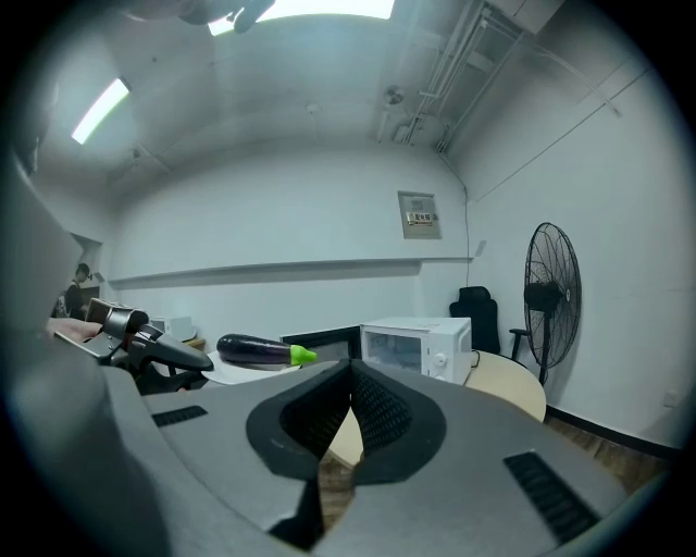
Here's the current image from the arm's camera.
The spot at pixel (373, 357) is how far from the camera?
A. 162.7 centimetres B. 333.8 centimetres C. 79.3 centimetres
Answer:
C.
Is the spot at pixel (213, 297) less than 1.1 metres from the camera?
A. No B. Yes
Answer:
A.
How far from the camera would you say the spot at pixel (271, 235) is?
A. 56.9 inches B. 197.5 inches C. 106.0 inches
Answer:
A.
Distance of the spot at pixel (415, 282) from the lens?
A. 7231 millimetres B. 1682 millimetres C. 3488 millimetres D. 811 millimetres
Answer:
B.
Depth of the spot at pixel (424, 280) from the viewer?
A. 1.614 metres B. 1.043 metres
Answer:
A.
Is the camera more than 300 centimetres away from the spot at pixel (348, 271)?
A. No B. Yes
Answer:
A.
